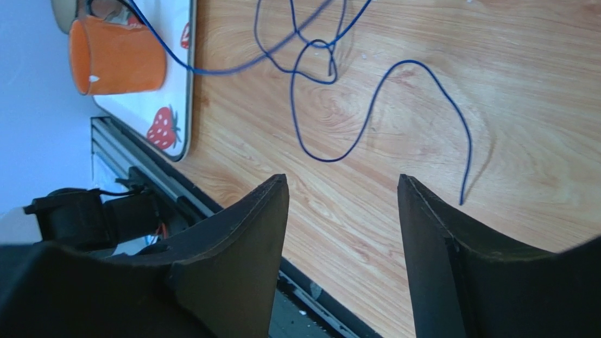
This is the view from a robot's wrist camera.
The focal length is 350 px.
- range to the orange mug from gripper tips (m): 0.39
